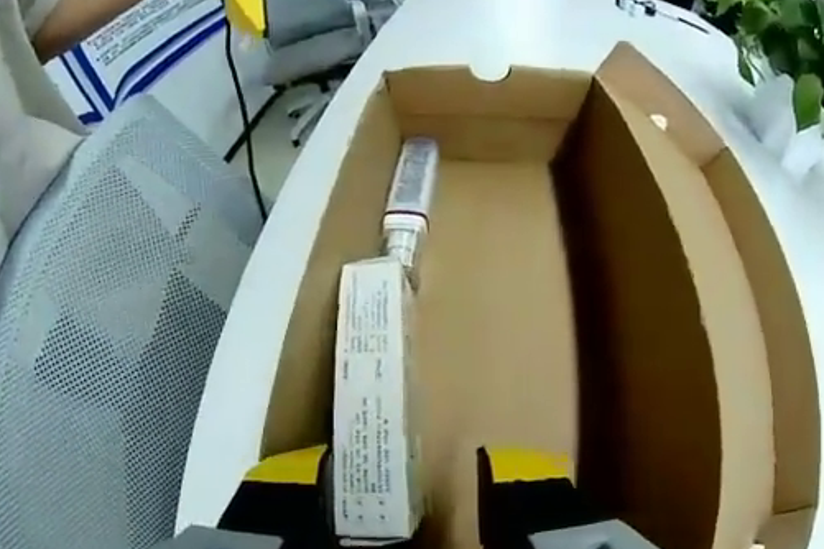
### Any idea how wide the box at column 379, row 505 is? Give it in cm.
2.7

### Need depth of the box at column 379, row 505 from the camera. Give it in cm.
9.7

